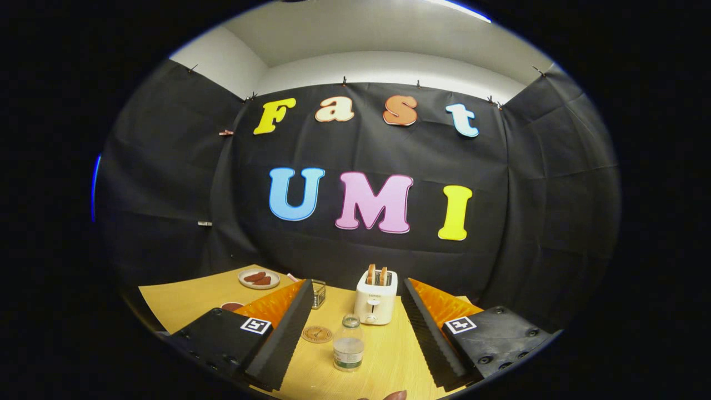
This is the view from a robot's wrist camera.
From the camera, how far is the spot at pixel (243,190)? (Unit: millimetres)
962
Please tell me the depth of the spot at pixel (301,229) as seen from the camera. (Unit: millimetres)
879
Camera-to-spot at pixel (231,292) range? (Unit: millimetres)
506
